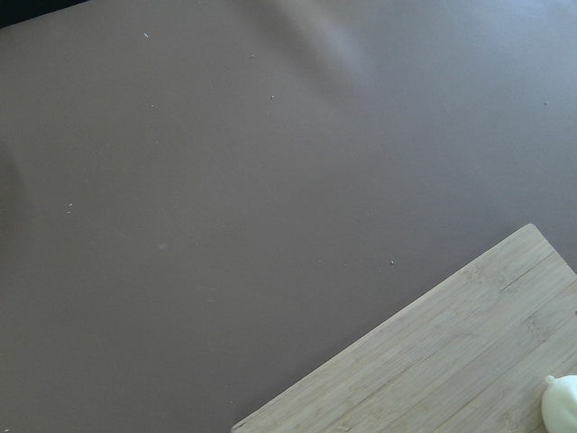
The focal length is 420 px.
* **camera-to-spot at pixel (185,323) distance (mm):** 353
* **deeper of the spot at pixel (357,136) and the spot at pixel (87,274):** spot at pixel (357,136)
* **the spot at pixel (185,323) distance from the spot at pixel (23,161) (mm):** 218
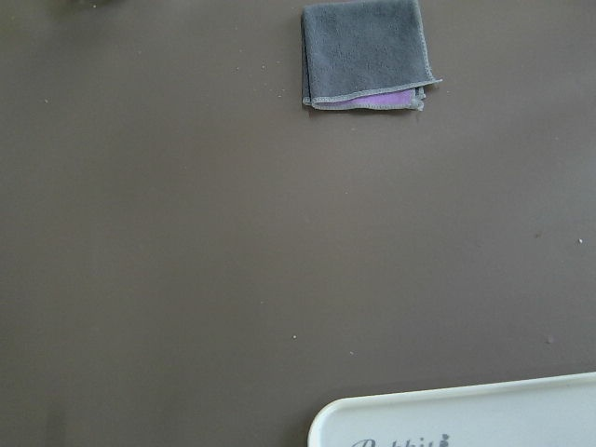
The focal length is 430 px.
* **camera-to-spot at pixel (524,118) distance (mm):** 428
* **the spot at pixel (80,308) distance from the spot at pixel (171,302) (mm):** 87
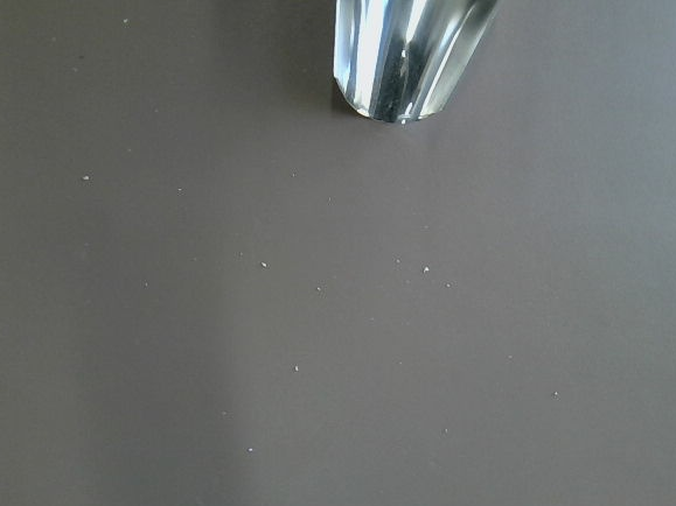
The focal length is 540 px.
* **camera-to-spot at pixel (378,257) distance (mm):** 343
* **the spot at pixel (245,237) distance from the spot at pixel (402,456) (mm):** 175
